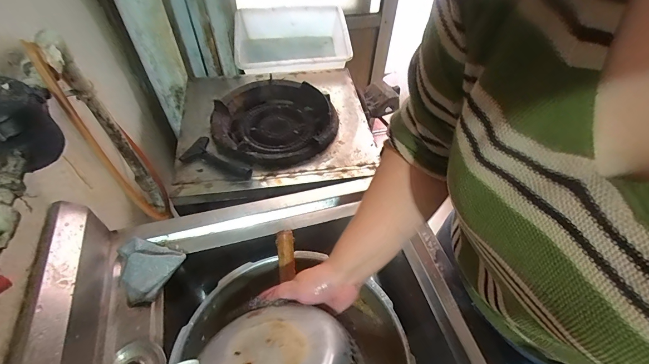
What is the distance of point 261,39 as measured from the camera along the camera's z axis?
3.886ft

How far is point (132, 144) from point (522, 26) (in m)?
0.759

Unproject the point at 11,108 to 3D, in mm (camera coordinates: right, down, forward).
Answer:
(-327, -77, 343)

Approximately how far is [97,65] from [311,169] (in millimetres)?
632

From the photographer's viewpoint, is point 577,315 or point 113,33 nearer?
point 577,315

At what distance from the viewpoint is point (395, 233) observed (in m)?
0.406

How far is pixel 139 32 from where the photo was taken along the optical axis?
0.851 metres

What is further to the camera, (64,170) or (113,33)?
(113,33)

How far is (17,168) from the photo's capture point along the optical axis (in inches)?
14.33

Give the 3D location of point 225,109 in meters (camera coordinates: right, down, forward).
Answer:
(-0.275, -0.202, 0.911)

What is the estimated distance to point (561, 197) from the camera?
196 millimetres

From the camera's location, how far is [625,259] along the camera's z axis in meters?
0.175

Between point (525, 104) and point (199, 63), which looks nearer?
point (525, 104)

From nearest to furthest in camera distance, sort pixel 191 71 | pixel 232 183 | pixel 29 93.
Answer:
pixel 29 93, pixel 232 183, pixel 191 71

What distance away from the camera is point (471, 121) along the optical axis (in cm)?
24.5

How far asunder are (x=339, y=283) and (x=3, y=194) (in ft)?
1.248

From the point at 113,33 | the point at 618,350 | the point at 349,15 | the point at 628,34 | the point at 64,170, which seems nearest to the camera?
the point at 628,34

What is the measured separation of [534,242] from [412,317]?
523 millimetres

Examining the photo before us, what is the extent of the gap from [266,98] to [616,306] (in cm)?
93.1

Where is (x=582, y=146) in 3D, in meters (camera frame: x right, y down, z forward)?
(0.153, -0.021, 0.192)

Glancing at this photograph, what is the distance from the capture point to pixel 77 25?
0.792 metres

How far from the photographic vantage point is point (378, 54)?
1.521m

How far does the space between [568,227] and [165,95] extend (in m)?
1.072
